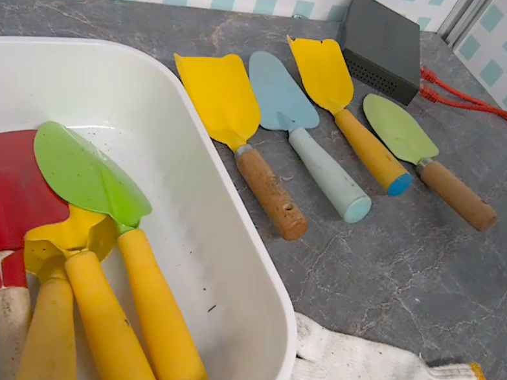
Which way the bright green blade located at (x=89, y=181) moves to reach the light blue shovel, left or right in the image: right.
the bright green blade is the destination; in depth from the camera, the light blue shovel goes closer
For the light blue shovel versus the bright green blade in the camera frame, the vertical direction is up.
